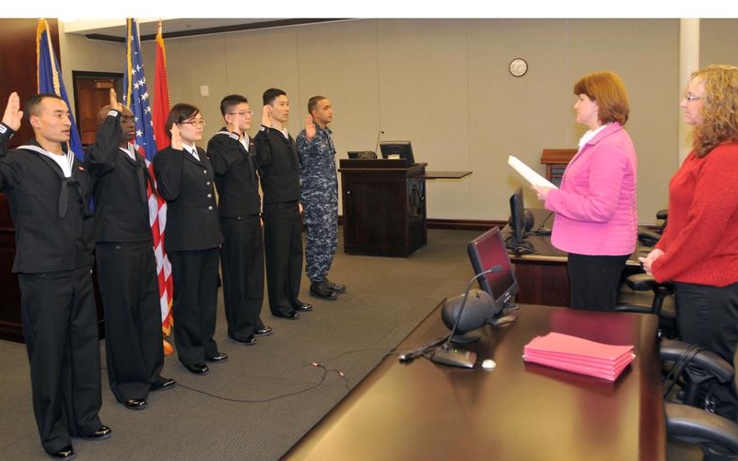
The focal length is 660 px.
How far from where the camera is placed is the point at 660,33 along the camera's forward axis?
301 inches

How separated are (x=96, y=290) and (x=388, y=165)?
355 centimetres

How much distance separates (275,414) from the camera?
3301 millimetres

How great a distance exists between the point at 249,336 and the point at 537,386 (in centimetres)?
294

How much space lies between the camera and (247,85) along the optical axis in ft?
32.4

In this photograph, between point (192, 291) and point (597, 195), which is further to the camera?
point (192, 291)

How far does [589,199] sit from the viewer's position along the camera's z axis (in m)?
2.67

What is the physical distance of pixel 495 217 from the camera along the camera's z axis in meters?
8.72

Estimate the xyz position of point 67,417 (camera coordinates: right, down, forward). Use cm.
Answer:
(-138, 85, 300)

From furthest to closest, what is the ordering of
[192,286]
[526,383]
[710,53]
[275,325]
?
[710,53], [275,325], [192,286], [526,383]

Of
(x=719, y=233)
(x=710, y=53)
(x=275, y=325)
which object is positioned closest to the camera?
(x=719, y=233)

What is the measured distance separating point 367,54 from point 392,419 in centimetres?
797

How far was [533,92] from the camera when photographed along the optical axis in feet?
27.2

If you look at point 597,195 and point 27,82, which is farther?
point 27,82

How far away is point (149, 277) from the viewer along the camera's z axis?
3430 mm

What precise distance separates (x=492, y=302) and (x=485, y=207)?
669 centimetres

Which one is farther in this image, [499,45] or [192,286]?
[499,45]

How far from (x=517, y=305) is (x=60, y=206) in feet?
6.33

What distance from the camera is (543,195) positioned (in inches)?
110

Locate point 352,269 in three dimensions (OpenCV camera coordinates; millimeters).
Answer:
(-168, 396, 6669)

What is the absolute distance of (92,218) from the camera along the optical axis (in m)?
3.03

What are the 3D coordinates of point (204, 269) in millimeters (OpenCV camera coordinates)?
(-970, 231, 3883)

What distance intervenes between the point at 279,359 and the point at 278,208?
1217mm
